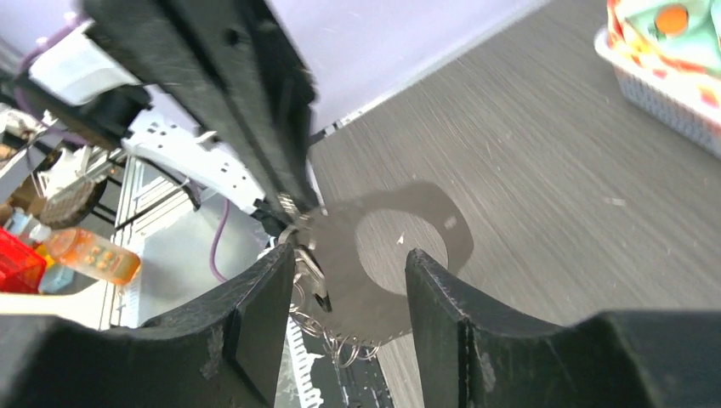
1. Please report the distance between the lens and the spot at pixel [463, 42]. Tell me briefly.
30.0 inches from the camera.
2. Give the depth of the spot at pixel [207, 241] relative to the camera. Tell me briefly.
It's about 31.1 inches away.
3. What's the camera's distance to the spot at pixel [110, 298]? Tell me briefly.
Looks like 32.8 inches.
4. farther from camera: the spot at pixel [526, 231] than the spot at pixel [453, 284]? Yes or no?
yes
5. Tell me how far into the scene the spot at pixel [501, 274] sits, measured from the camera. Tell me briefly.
The depth is 19.3 inches.
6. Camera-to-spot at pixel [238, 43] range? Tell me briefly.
It's about 6.3 inches away.
